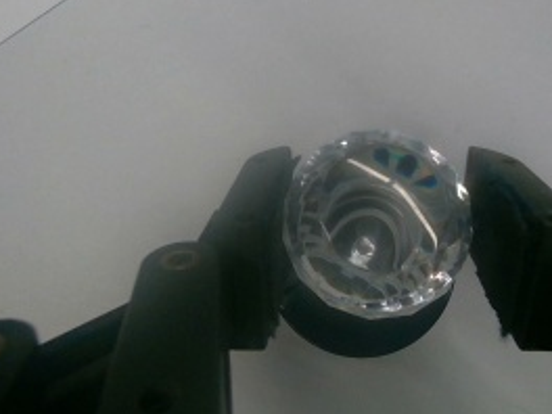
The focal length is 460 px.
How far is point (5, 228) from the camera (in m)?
0.145
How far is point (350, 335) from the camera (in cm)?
10.3
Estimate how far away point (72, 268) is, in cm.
14.2
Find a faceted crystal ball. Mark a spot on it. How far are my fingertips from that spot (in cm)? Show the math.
Where the fingertips would meet: at (377, 206), depth ≈ 11.2 cm
Faceted crystal ball: at (377, 228), depth ≈ 9.0 cm
Forward = object depth - fingertip depth = 9.0 - 11.2 = -2.2 cm
Right of the fingertips ≈ -0.2 cm
Down from the fingertips ≈ 0.3 cm
Distance = sqrt(forward^2 + right^2 + down^2) = sqrt((-2.2)^2 + (-0.2)^2 + 0.3^2) = 2.2 cm
